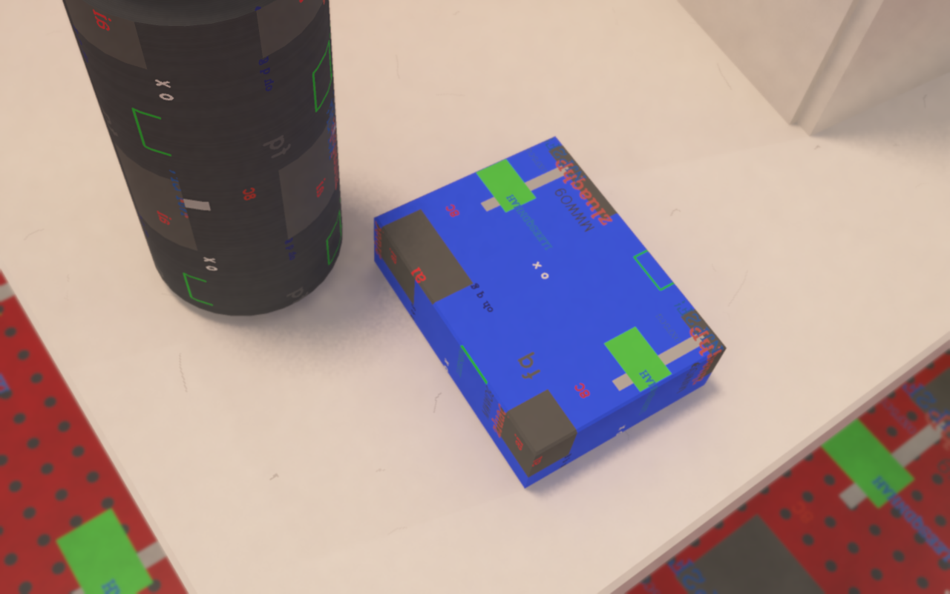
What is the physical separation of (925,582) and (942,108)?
690mm

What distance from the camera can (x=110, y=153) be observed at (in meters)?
0.36

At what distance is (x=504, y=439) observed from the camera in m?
0.31

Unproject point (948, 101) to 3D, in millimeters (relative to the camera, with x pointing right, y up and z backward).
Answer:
(184, 76, -404)

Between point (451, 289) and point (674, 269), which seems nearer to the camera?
point (451, 289)

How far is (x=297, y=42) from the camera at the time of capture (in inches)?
9.52

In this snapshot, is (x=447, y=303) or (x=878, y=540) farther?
(x=878, y=540)

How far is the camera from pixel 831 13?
0.35 metres

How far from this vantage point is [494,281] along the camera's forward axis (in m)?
0.32

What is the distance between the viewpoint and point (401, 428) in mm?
317

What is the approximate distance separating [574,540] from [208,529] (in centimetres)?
10.5

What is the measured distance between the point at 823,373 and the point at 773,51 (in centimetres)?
12.3

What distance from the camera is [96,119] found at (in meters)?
0.37

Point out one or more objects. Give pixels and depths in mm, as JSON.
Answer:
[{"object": "box", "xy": [543, 307], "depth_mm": 311}]

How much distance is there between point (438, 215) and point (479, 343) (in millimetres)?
47

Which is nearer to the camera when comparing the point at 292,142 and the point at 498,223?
the point at 292,142

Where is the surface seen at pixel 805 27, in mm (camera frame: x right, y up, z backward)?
(115, 94, -362)

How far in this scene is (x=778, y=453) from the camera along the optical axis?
32.2 cm
